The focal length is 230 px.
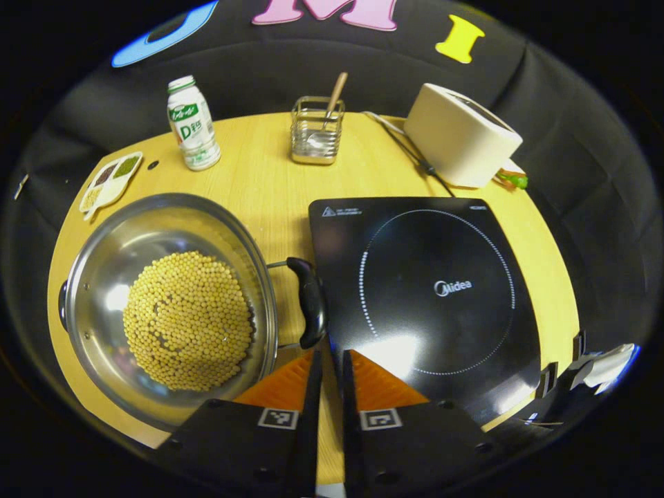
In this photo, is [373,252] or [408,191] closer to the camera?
[373,252]

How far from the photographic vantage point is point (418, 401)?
6.8 cm

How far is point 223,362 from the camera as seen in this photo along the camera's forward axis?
175 millimetres

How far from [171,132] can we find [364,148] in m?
0.495

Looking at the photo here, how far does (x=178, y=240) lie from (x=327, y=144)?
265 mm

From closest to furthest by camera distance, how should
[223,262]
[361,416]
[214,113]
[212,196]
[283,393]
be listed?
[361,416]
[283,393]
[223,262]
[212,196]
[214,113]

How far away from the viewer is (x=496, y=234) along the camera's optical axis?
0.742 feet

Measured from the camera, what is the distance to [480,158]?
0.261 meters

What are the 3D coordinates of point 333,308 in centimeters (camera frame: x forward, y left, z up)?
(17.6, -0.1, -5.5)

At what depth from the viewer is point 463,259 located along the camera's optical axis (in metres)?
0.206

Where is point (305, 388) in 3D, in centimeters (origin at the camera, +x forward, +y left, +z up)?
(8.8, 1.3, -7.7)

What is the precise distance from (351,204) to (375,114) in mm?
461

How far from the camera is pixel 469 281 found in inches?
7.64

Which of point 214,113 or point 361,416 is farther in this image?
point 214,113

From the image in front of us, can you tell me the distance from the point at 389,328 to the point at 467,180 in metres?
0.312

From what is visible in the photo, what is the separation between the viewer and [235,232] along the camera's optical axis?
0.622 ft

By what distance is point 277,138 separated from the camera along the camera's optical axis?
0.370m
